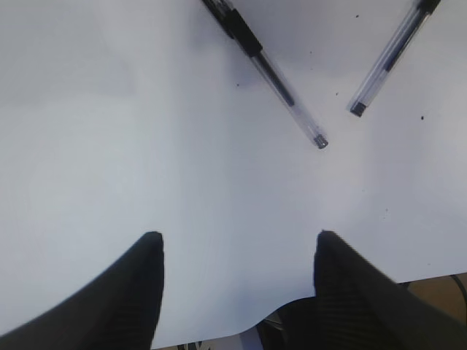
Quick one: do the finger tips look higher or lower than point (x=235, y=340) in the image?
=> Higher.
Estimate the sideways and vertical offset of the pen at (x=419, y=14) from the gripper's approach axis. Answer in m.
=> Right by 0.125 meters, then up by 0.079 meters.
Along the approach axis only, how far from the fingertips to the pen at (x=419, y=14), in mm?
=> 171 millimeters.
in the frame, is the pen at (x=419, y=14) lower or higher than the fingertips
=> Higher.
